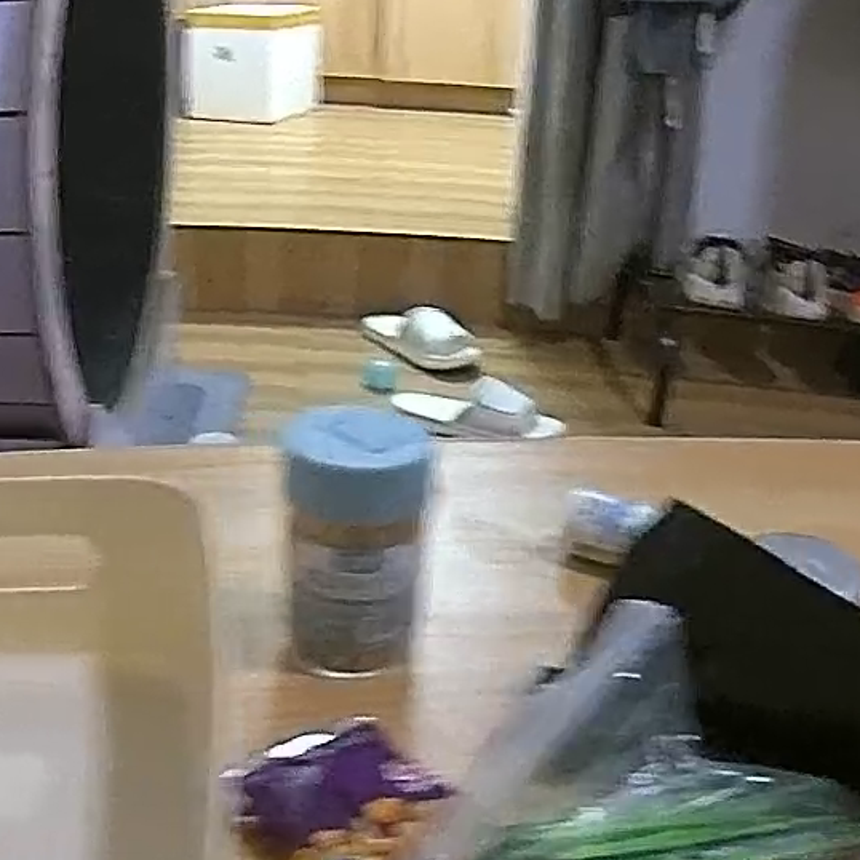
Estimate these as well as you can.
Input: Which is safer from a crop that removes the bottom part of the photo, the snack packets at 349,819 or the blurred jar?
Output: the blurred jar
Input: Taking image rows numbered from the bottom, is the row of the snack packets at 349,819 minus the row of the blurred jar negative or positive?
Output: negative
